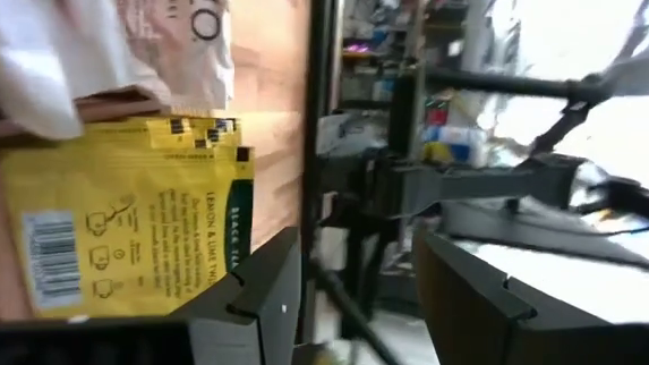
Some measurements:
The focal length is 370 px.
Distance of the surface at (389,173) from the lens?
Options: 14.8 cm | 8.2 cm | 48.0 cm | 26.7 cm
48.0 cm
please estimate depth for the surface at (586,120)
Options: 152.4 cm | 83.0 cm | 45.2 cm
83.0 cm
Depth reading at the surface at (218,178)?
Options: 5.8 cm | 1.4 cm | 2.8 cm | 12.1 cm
12.1 cm
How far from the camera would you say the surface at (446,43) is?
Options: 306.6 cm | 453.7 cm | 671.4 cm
453.7 cm
